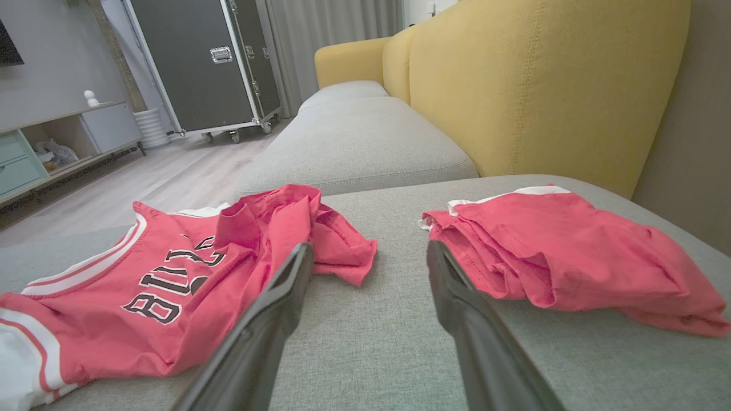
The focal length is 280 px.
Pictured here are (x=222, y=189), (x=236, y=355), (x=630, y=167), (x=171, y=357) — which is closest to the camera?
(x=236, y=355)

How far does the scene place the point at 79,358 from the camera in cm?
19.1

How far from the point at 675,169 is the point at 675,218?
0.313 ft

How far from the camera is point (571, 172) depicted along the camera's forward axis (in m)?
0.539

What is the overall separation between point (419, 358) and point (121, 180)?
2.639 meters

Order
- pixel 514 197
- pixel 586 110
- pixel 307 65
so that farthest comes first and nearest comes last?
pixel 307 65
pixel 586 110
pixel 514 197

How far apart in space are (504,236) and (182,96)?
2876 mm

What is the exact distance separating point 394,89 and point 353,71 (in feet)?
3.140

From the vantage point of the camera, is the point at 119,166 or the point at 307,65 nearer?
the point at 119,166

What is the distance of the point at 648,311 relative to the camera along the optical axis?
0.579 feet

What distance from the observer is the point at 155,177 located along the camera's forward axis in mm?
1969

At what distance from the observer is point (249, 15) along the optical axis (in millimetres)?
2475

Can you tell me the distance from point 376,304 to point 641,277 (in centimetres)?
17.0

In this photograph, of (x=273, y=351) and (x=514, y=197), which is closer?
(x=273, y=351)

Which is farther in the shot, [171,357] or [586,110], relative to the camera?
[586,110]

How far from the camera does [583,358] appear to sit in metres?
0.169

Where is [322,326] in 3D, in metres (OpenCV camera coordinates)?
(-0.032, 0.072, 0.209)

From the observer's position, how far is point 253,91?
2384 mm

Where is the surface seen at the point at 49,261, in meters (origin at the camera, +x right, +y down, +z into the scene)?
(-0.419, 0.042, 0.354)

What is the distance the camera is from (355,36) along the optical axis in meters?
3.074

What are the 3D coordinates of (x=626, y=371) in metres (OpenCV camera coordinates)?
(0.153, 0.084, 0.158)

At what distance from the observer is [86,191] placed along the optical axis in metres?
1.890

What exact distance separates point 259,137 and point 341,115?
189.9 centimetres
